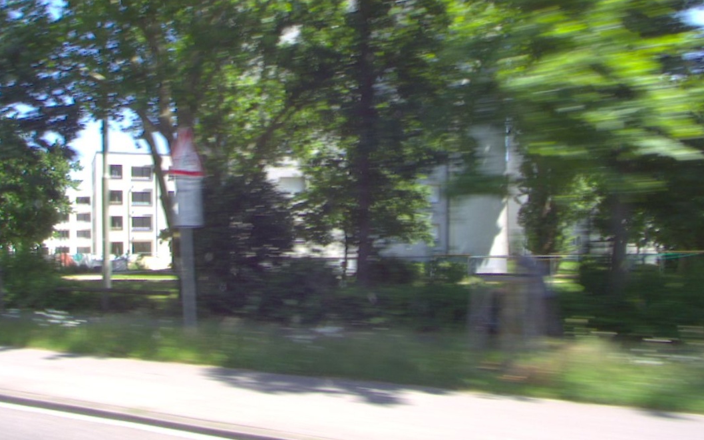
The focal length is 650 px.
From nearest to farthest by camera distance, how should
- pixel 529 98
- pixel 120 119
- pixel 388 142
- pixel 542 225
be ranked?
pixel 529 98, pixel 388 142, pixel 120 119, pixel 542 225

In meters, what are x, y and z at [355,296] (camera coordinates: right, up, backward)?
(0.05, -1.43, -12.72)

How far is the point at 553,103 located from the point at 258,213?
323 inches

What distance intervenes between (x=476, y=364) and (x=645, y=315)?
4.55 m

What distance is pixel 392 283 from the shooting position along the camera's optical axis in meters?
14.3

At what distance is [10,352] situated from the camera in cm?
966

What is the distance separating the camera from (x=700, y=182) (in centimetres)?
1092

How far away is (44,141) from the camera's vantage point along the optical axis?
12.4 metres

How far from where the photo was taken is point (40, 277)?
59.3ft

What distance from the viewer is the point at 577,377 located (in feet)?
23.5

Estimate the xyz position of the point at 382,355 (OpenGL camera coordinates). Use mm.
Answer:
(363, -1586, -7961)

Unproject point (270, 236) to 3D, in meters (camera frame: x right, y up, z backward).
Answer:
(-1.78, -0.35, -14.08)

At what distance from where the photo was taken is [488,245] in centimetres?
4826

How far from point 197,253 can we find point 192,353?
5635 mm

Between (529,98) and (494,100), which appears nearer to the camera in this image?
(529,98)

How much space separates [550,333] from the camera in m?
10.1

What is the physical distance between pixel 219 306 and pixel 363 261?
345 cm

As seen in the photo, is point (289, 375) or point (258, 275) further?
point (258, 275)

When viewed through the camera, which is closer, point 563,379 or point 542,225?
point 563,379

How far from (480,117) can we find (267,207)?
705cm

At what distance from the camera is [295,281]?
44.2ft

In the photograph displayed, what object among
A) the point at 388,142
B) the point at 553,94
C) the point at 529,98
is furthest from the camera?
the point at 388,142

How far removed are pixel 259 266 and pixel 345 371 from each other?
24.8 feet
